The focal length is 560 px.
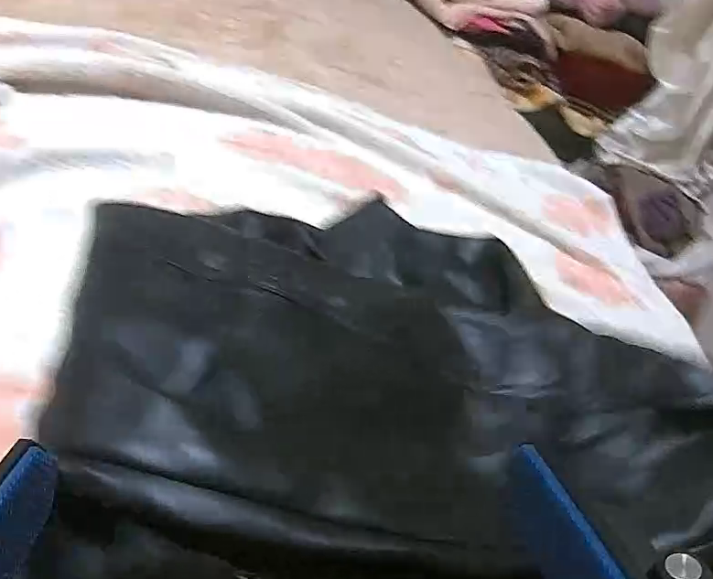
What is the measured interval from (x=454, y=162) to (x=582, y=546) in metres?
0.610

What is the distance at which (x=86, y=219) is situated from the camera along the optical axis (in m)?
0.308

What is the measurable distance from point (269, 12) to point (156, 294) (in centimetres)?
77.0

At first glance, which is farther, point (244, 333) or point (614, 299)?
point (614, 299)

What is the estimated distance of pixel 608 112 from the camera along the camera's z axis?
1703 millimetres

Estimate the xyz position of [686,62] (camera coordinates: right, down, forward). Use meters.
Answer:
(1.159, -0.763, 1.583)

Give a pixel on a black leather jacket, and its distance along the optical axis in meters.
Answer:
(324, 370), 0.247 meters

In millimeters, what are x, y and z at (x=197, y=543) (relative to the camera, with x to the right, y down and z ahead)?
(-52, 87, 173)

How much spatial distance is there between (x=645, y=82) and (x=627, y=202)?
1.751 ft

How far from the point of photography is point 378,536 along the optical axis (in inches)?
7.70

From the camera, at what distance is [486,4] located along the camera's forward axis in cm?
144.2

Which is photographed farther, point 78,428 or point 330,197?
point 330,197

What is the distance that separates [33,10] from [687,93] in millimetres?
1829

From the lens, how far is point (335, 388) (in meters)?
0.244

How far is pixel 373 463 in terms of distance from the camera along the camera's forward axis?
22.3cm

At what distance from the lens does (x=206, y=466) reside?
190mm

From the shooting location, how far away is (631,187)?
1.521 metres

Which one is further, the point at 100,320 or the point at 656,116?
the point at 656,116
